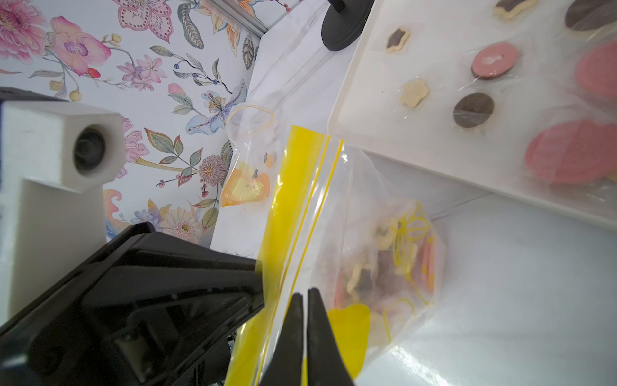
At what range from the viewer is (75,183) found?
0.087 metres

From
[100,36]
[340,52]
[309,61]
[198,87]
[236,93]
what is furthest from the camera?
[236,93]

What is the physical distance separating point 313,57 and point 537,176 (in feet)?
1.292

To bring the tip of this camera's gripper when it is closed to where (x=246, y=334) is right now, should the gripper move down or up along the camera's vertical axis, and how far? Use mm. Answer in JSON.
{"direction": "down", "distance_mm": 28}

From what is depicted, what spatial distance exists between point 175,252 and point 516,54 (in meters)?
0.296

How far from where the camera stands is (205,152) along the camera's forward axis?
0.661 m

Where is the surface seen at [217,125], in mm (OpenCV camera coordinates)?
(-263, -173, 675)

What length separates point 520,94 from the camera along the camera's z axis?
180mm

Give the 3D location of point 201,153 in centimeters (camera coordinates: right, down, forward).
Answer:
(-30.3, -9.0, 65.3)

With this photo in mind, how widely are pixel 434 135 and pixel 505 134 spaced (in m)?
0.055

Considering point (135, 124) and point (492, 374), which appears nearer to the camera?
point (492, 374)

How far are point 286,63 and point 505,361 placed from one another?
22.27 inches

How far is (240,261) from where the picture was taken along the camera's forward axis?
0.388 feet

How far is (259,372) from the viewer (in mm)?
119

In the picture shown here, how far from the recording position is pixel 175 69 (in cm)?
59.0

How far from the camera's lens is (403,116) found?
257 millimetres

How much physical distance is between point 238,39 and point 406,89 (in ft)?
2.042

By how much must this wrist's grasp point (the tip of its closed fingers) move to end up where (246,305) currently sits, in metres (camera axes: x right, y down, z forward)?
(-0.030, 0.009, 0.020)

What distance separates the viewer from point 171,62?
1.909 feet

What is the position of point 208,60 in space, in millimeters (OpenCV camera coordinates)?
(-274, -342, 640)

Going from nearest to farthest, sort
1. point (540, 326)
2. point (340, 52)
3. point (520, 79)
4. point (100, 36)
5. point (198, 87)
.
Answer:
point (540, 326) → point (520, 79) → point (340, 52) → point (100, 36) → point (198, 87)

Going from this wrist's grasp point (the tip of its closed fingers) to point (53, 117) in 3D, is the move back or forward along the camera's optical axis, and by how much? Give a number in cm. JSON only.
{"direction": "back", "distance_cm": 1.8}

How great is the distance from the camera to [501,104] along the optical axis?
0.188 m

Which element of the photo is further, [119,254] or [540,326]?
[540,326]

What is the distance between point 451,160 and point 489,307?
0.120 metres

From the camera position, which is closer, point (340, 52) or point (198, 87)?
point (340, 52)

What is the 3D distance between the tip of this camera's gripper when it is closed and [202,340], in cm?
6.1
